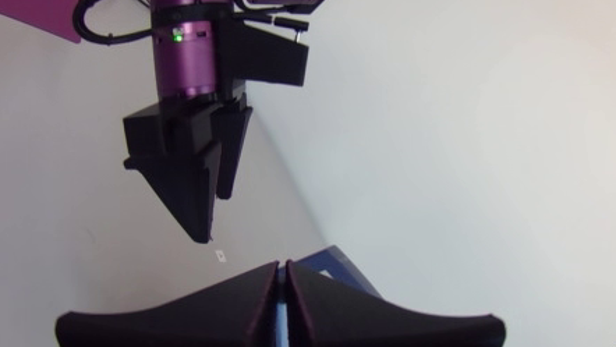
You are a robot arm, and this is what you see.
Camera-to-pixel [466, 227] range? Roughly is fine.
63 cm
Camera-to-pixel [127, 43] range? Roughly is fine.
52 cm
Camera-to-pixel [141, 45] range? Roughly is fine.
57 cm
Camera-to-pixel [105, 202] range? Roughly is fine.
30 cm
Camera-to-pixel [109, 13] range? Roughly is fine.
52 cm
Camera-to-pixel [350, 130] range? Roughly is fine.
78 cm
